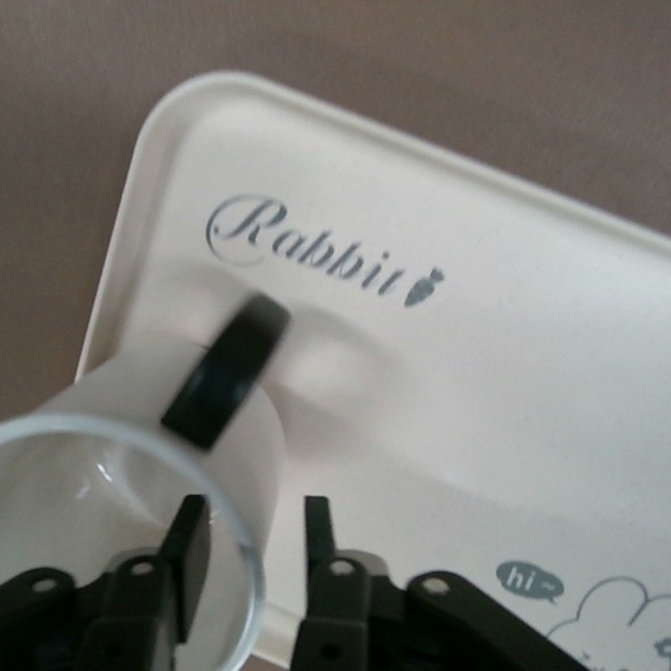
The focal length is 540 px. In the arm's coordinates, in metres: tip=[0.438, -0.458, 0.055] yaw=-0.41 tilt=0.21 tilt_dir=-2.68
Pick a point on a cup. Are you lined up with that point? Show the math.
Cup: pixel (118, 463)
Going straight down, the gripper lands at: (254, 546)
Error right in the picture: about -0.066 m
Error up in the picture: about 0.000 m
Picture right, in the arm's axes = (cos(yaw), sin(yaw)) = (cos(-0.41), sin(-0.41)) = (0.917, -0.399)
Picture up, in the arm's axes = (-sin(yaw), cos(yaw)) = (0.399, 0.917)
Move = error right * picture right + error up * picture up = -0.066 * (0.917, -0.399) + 0.000 * (0.399, 0.917) = (-0.061, 0.026) m
New position = tip + move = (0.438, -0.458) + (-0.061, 0.026) = (0.377, -0.432) m
Length of the move = sqrt((-0.061)^2 + 0.026^2) = 0.066 m
Lined up (within 0.02 m)? 0.066 >= 0.02, so no
